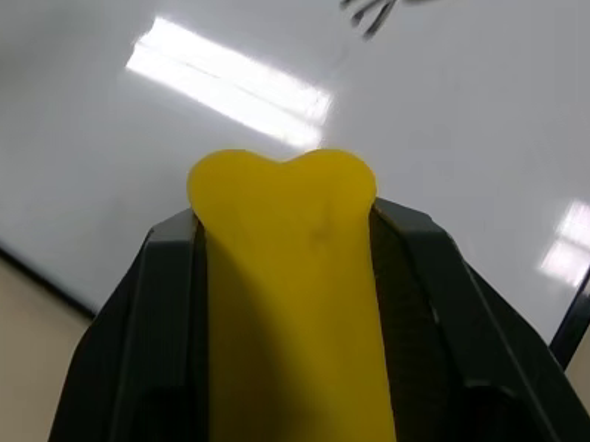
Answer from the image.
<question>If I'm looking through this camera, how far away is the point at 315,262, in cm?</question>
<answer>9.4 cm</answer>
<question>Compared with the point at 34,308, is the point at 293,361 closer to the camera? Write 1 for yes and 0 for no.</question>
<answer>1</answer>
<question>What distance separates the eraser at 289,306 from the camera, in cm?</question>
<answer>9.2 cm</answer>
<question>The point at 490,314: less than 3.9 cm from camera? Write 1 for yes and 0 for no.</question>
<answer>0</answer>
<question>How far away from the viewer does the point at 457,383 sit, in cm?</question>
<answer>6.7 cm</answer>
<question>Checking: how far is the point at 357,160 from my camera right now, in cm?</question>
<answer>10.3 cm</answer>
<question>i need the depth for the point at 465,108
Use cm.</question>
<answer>17.7 cm</answer>
